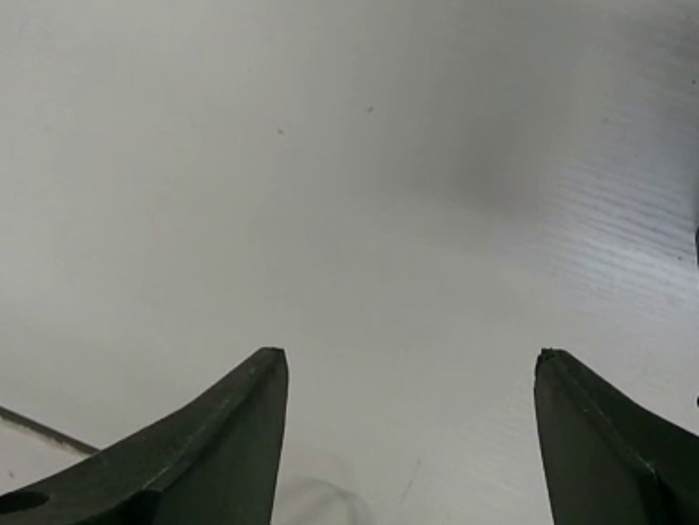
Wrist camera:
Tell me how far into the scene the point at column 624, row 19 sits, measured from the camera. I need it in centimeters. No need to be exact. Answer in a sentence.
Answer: The camera is separated from the point at column 624, row 19 by 23 centimeters.
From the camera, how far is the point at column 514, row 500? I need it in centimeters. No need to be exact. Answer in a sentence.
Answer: Relative to the camera, the point at column 514, row 500 sits at a depth of 35 centimeters.
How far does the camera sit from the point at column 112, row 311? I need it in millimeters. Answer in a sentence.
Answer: Looking through the camera, the point at column 112, row 311 is about 385 millimeters away.
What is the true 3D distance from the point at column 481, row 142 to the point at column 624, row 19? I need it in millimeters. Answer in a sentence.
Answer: The point at column 481, row 142 and the point at column 624, row 19 are 67 millimeters apart.
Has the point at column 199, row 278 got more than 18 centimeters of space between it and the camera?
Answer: Yes.
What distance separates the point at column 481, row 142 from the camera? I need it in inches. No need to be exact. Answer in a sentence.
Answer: From where the picture was taken, the point at column 481, row 142 is about 11 inches away.
